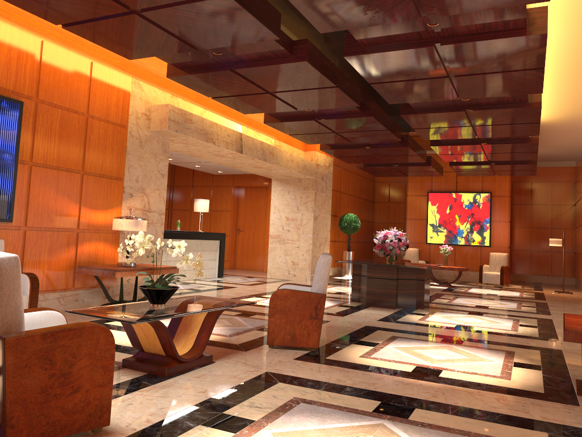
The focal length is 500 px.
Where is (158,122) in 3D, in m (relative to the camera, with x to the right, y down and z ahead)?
(-2.14, -1.22, 8.15)

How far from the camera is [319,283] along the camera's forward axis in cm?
509

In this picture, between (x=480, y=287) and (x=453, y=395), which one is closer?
(x=453, y=395)

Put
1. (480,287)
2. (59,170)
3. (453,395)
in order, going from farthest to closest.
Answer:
(480,287) > (59,170) > (453,395)

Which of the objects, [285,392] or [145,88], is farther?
[145,88]

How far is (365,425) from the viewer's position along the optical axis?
3.05 m

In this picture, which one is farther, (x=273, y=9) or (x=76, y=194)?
(x=76, y=194)

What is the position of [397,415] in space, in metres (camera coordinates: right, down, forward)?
(0.69, 1.41, 3.27)

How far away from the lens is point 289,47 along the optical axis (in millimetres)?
6186

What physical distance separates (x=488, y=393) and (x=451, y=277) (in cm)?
1311

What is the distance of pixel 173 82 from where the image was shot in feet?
28.6

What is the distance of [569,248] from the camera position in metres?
16.9

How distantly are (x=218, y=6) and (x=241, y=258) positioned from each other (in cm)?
1209

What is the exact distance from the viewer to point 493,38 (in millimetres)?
5276

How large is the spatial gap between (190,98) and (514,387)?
709 centimetres

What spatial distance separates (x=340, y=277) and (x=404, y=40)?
400 inches

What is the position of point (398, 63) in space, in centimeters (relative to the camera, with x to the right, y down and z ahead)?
(130, -164, 611)

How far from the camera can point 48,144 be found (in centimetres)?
644

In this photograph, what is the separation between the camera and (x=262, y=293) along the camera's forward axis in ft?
32.5

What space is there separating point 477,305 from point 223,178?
932 cm

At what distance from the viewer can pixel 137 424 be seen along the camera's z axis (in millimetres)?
2900

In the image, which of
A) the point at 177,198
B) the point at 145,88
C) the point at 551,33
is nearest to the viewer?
the point at 551,33

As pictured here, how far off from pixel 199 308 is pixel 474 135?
745 cm
